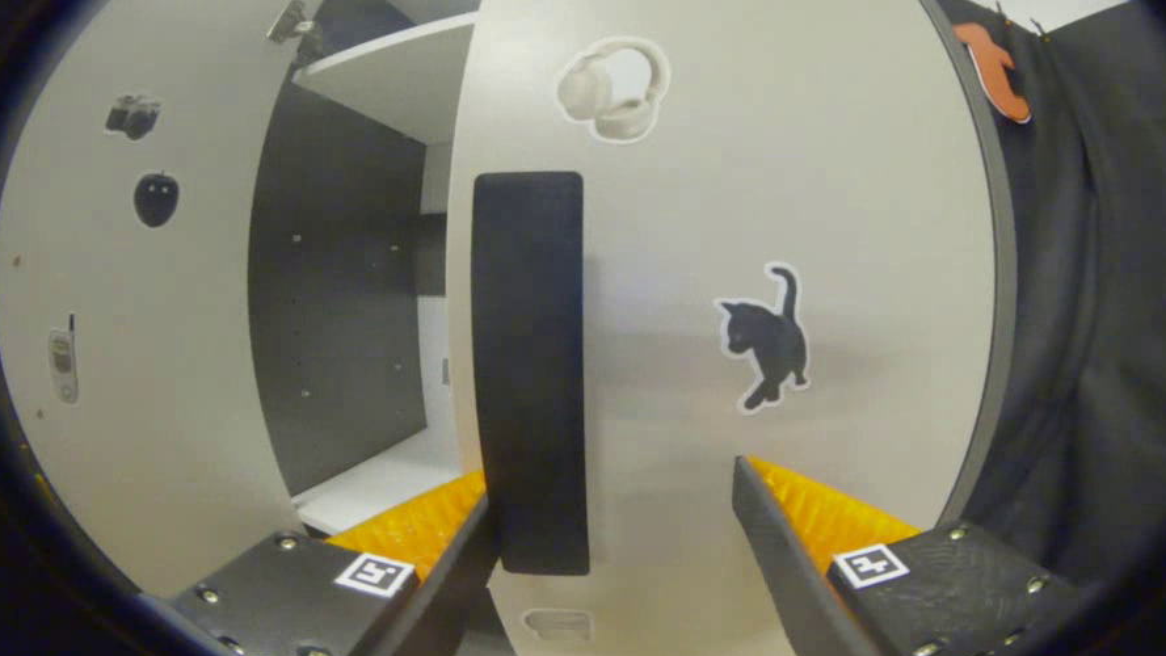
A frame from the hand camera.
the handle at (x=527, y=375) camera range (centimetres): 11.6
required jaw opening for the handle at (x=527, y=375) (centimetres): 3.2
